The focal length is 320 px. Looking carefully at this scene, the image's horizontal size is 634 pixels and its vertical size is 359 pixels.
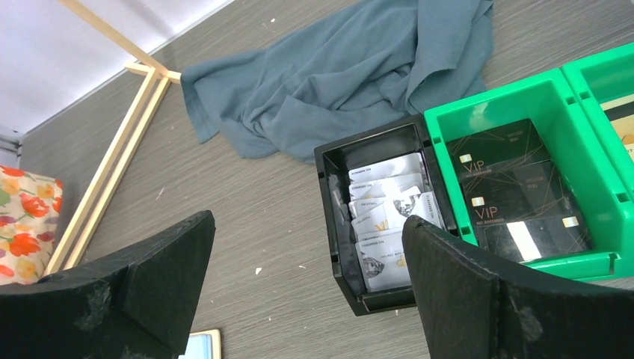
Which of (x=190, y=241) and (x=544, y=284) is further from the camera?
(x=190, y=241)

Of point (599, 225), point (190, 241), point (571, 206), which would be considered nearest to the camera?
point (190, 241)

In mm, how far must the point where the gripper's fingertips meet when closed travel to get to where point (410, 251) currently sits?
47

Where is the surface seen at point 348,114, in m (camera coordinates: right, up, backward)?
(0.043, 0.085, -0.396)

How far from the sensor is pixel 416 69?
1.128 feet

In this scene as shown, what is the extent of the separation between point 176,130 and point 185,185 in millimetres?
115

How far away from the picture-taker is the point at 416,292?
13.1 cm

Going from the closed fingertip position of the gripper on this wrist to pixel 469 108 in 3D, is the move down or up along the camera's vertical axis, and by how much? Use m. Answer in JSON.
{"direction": "up", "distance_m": 0.091}

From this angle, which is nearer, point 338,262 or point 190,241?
point 190,241

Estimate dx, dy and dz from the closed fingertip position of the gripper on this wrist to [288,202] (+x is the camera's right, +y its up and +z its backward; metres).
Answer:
(-0.030, -0.007, -0.293)

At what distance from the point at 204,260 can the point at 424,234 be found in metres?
0.091

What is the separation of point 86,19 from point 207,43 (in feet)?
0.639

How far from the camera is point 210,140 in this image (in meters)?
0.535

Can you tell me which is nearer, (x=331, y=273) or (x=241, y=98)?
(x=331, y=273)

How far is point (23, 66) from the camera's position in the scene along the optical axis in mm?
667

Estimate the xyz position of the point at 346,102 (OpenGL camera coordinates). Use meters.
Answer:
(0.042, 0.102, -0.409)

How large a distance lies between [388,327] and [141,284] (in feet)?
1.044

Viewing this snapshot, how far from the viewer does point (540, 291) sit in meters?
0.061

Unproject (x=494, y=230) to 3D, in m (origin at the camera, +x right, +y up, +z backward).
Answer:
(0.180, -0.047, -0.318)

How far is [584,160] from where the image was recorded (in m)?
0.267

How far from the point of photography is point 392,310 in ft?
1.155

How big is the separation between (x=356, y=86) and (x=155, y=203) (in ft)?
1.267

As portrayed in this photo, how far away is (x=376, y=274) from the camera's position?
1.171 feet

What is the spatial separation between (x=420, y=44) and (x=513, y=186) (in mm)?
175

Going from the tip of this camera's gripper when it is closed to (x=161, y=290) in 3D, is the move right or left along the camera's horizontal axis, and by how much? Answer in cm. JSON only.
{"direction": "left", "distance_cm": 4.4}

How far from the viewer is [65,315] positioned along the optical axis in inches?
2.40

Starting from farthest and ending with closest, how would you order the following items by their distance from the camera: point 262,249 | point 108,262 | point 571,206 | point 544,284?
point 262,249 → point 571,206 → point 108,262 → point 544,284
